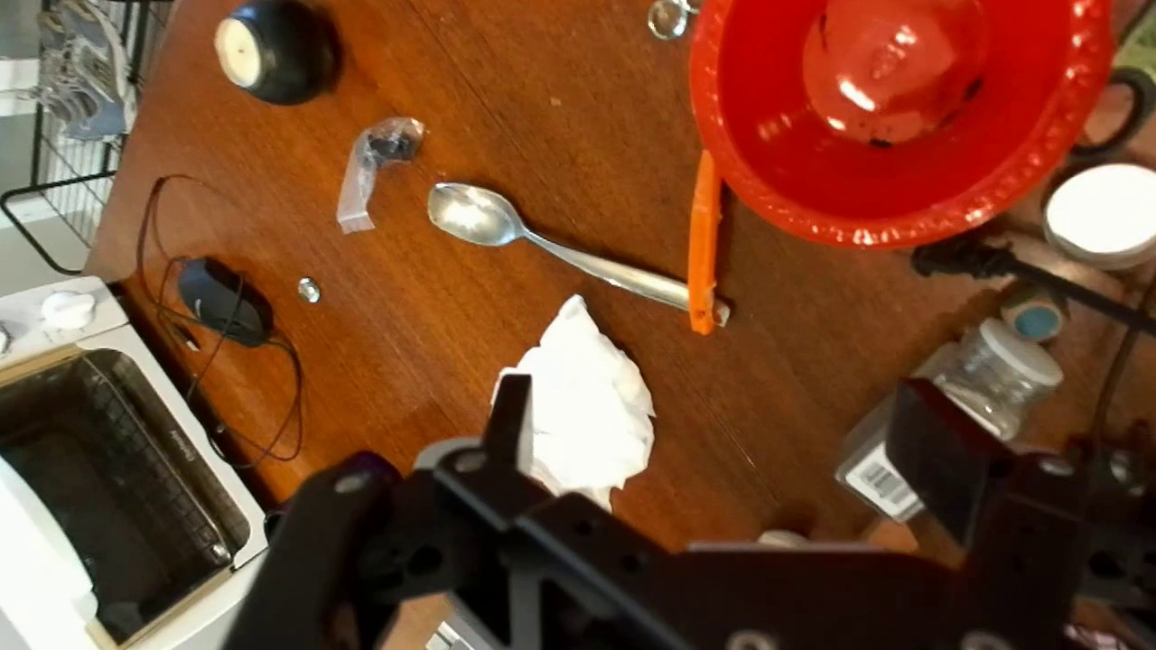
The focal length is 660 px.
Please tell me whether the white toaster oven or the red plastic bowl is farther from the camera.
The white toaster oven.
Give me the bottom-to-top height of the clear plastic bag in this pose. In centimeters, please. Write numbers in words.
Six centimetres.
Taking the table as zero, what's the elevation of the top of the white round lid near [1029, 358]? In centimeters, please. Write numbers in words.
Four centimetres.
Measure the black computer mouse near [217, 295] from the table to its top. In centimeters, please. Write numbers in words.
Two centimetres.
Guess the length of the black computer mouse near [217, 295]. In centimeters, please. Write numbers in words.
Eleven centimetres.
